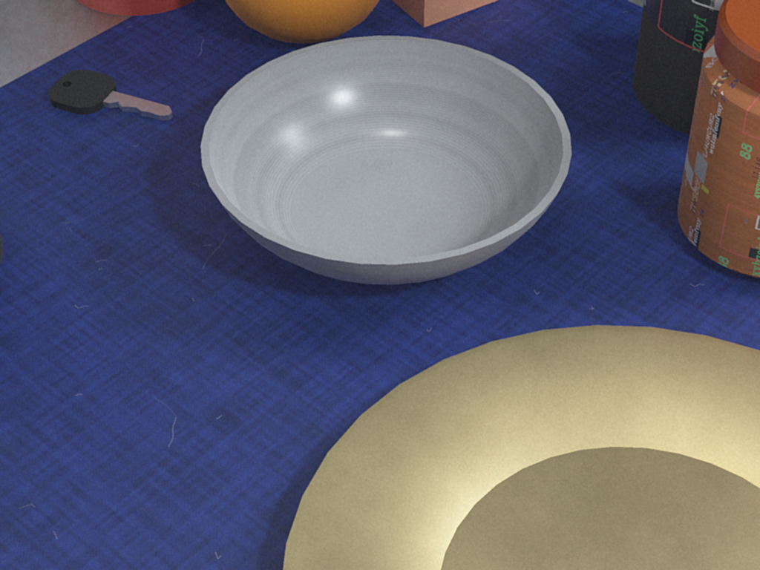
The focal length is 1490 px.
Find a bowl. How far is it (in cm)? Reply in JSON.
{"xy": [386, 157], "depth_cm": 59.4}
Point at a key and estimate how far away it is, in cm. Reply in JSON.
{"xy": [99, 95], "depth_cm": 62.6}
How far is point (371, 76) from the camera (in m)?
0.60
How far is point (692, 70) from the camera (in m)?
0.59
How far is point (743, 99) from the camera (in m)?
0.50
